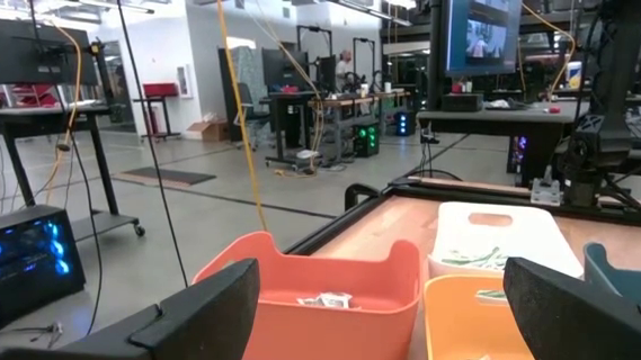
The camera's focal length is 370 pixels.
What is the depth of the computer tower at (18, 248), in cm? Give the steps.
Physical size ≈ 45.4 cm
Edge pixels: (9, 214), (35, 308)
Size in the image = √((35 − 9)² + (308 − 214)²) = 98 px
Distance = focal length × physical size ÷ size in the image = 370 × 45.4 ÷ 98 = 171.4 cm
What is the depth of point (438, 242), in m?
0.465
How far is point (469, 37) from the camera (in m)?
1.117
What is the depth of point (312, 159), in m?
3.564
